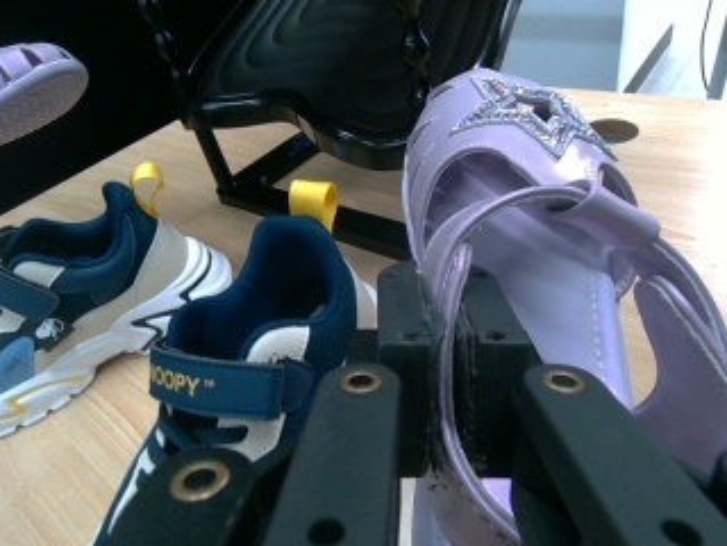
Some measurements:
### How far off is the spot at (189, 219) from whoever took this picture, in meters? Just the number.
0.479

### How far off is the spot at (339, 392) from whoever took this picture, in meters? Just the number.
0.070

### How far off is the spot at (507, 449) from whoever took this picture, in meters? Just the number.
0.079

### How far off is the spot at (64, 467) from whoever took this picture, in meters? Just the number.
0.292

